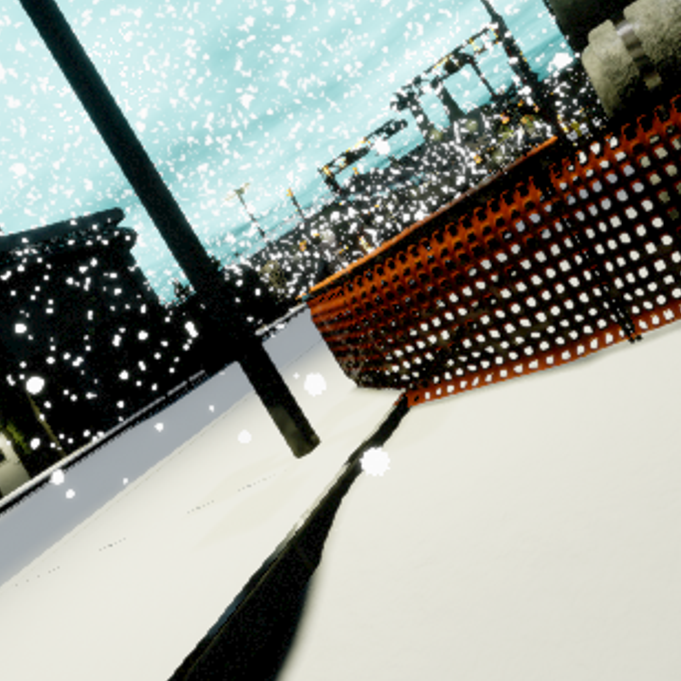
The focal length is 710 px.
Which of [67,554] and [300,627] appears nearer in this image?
[300,627]

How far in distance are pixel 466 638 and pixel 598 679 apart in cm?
66

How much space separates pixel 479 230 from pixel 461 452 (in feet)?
4.70

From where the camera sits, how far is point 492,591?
2973mm

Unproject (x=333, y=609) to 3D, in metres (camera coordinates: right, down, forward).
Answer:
(-0.04, 1.40, 3.78)

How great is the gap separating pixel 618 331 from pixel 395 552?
192 centimetres

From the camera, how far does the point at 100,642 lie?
4130mm

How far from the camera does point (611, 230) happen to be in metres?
4.16

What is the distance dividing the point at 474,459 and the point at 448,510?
0.44 meters

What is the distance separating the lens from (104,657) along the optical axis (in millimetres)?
3858

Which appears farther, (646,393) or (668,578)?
(646,393)

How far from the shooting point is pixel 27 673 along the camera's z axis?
14.2 ft

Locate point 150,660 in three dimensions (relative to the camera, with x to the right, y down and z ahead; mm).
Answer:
(-923, 1533, 3447)

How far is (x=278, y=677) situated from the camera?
3.64 meters

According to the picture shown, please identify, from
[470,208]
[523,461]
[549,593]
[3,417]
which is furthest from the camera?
[3,417]

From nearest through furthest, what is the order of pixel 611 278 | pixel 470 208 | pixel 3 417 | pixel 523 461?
pixel 523 461
pixel 611 278
pixel 470 208
pixel 3 417

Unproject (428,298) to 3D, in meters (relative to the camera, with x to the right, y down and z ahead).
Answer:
(0.62, -0.31, 5.10)

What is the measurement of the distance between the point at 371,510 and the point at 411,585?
2.75ft

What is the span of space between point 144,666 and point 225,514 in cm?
192

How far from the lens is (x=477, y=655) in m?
2.81

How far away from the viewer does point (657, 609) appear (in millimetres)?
2399

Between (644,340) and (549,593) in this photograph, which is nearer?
(549,593)

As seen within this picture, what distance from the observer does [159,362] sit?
96.9 feet
